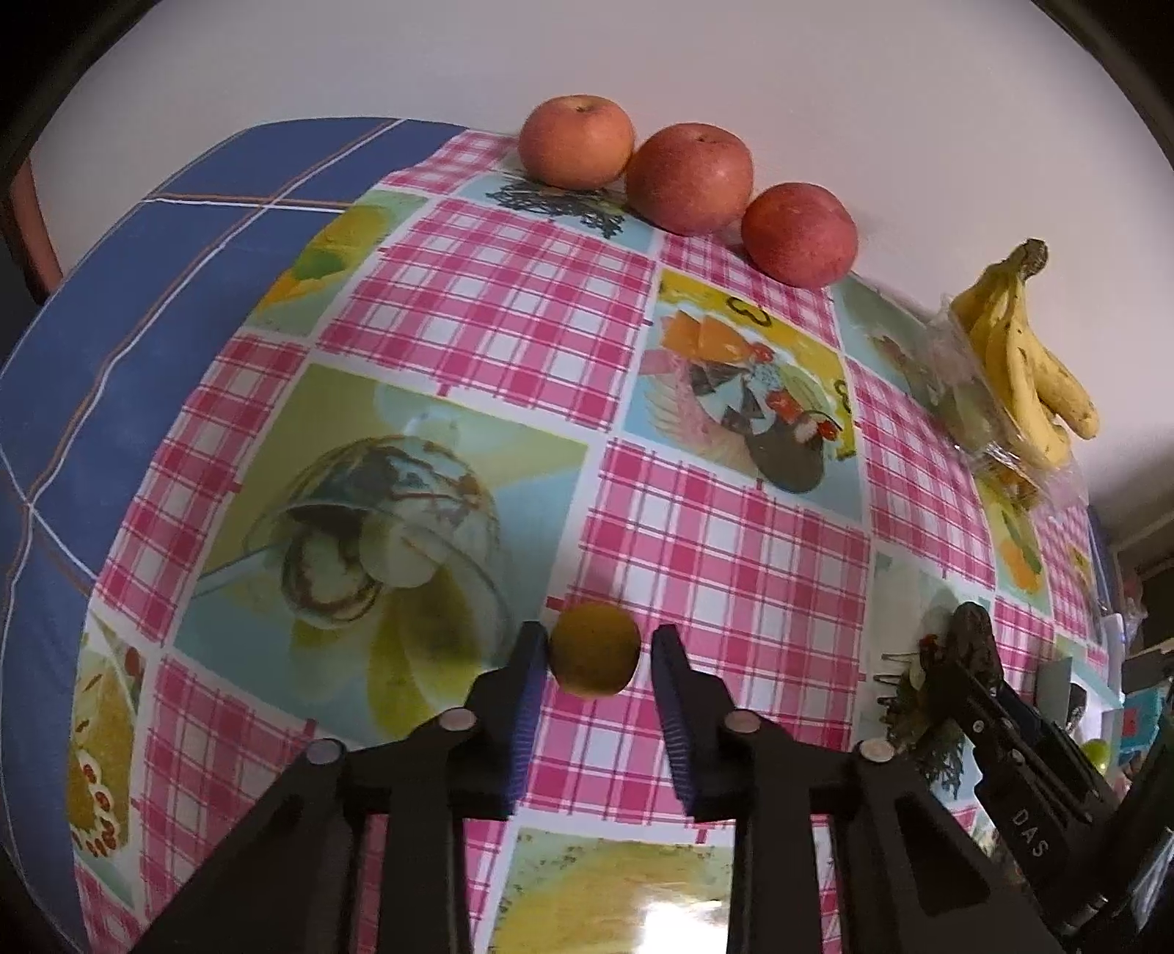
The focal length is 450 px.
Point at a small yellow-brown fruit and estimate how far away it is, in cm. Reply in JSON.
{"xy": [594, 650], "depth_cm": 11.2}
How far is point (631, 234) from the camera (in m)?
0.218
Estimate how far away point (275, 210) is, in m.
0.170
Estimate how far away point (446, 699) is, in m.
0.114
